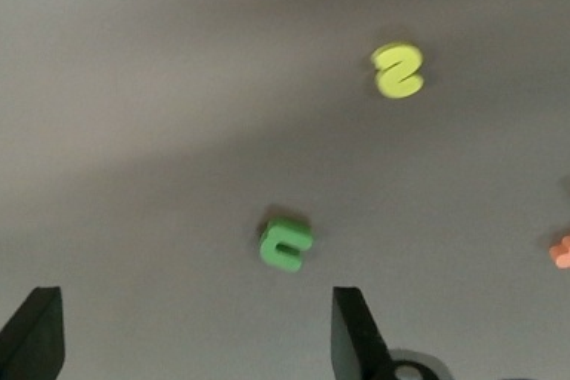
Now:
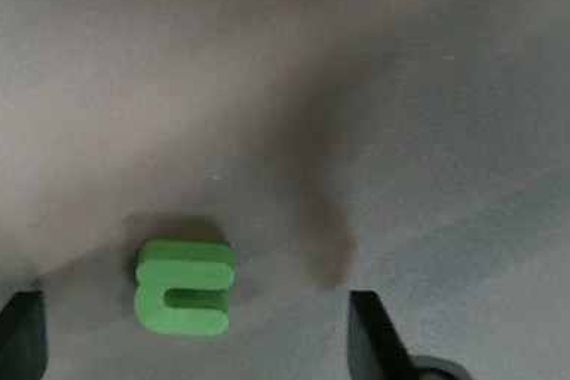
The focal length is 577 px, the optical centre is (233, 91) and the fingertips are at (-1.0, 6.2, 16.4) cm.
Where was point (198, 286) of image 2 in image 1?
[293, 245]
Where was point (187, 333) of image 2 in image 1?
[280, 266]
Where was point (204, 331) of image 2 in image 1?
[287, 268]
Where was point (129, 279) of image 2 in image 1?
[258, 234]
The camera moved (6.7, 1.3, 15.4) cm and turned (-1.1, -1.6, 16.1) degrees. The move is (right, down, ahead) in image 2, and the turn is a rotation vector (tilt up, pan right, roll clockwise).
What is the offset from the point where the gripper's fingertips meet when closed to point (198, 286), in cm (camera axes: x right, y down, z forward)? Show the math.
Match in image 1: (293, 245)
Lens distortion: small
Without the rotation = (293, 245) rotated by (1.1, 1.6, -16.1) degrees = (348, 209)
Disparity in x = 348 - 198 = 150 px
Pixels from centre = 348 - 233 = 115 px
Depth = (focal length * move right - pixels from centre * move ahead) / disparity = (577 * 6.7 - 115 * 15.4) / 150 = (3865.9 - 1771) / 150 = 2094.9 / 150 = 14.0 cm
Right of the camera = (x - centre x) * depth / focal length = (198 - 233) * 14.0 / 577 = -0.8 cm
Down from the camera = (y - centre y) * depth / focal length = (286 - 91) * 14.0 / 577 = 4.7 cm
From the fingertips = (right, down, depth) - fingertips = (-0.8, 4.7, 14.0) - (-1.0, 6.2, 16.4) = (0.2, -1.5, -2.4) cm
Is that point where the fingertips would close? maybe
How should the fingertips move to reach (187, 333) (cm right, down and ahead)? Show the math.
Match in image 1: (280, 266)
Lens distortion: small
Without the rotation = (280, 266) rotated by (1.1, 1.6, -16.1) degrees = (341, 233)
Disparity in x = 341 - 187 = 154 px
Pixels from centre = 341 - 233 = 108 px
Depth = (focal length * move right - pixels from centre * move ahead) / disparity = (577 * 6.7 - 108 * 15.4) / 154 = (3865.9 - 1663.2) / 154 = 2202.7 / 154 = 14.3 cm
Right of the camera = (x - centre x) * depth / focal length = (187 - 233) * 14.3 / 577 = -1.1 cm
Down from the camera = (y - centre y) * depth / focal length = (333 - 91) * 14.3 / 577 = 6.0 cm
From the fingertips = (right, down, depth) - fingertips = (-1.1, 6.0, 14.3) - (-1.0, 6.2, 16.4) = (-0.1, -0.2, -2.1) cm
Is that point where the fingertips would close? yes
